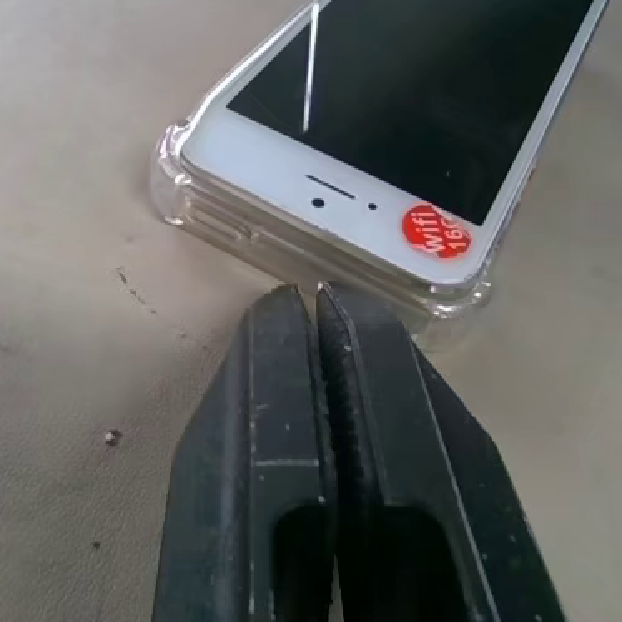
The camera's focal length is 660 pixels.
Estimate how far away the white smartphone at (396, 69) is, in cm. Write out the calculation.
Physical span ~ 5.4 cm
Opposite edges: (291, 22), (542, 136)
Apparent span = sqrt((542 - 291)**2 + (136 - 22)**2) = 276 px
Depth = focal length * physical span / apparent span = 660 * 5.4 / 276 = 12.9 cm
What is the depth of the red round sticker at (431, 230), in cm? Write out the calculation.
Physical span ~ 1.1 cm
Opposite edges: (405, 214), (464, 252)
Apparent span = sqrt((464 - 405)**2 + (252 - 214)**2) = 70 px
Depth = focal length * physical span / apparent span = 660 * 1.1 / 70 = 10.4 cm
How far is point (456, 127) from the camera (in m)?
0.12
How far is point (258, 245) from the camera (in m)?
0.11
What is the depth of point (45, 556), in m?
0.08
